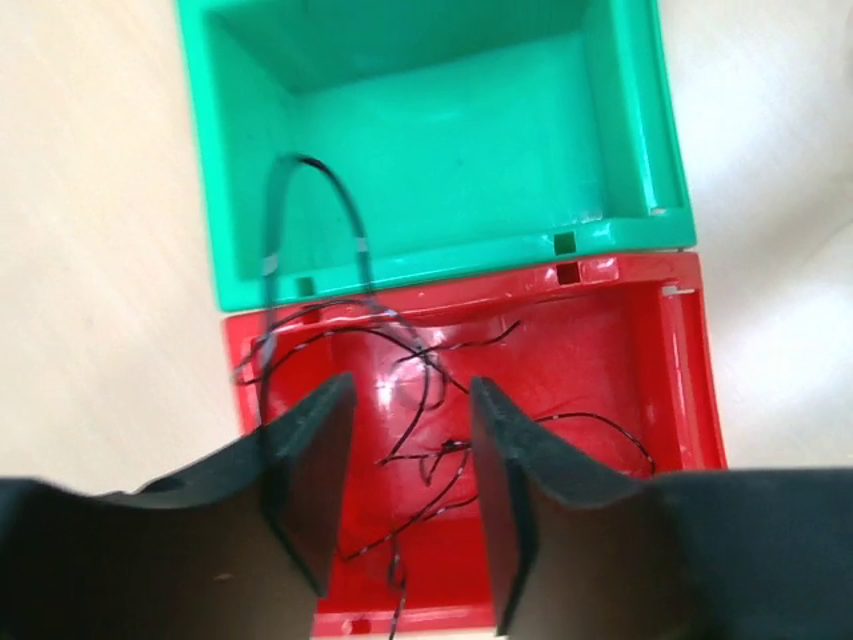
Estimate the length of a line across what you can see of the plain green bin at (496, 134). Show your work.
Real size ≈ 17.8 cm
Edge pixels: (201, 156), (667, 93)
Size in the image = √((667 − 201)² + (156 − 93)²) = 470 px
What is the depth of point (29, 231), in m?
0.290
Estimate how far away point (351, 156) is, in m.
0.257
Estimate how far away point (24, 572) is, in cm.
3.2
